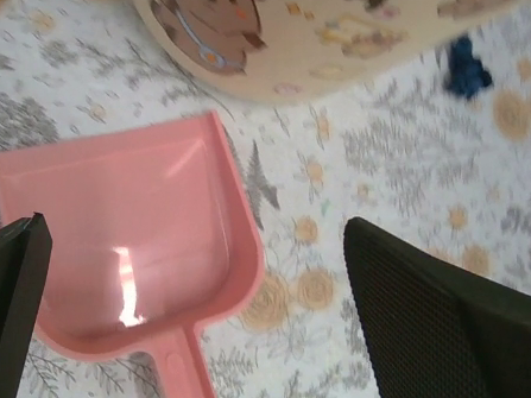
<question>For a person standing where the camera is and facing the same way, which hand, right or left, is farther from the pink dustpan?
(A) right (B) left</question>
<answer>A</answer>
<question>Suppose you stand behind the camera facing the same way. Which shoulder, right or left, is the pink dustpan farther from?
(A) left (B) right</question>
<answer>B</answer>
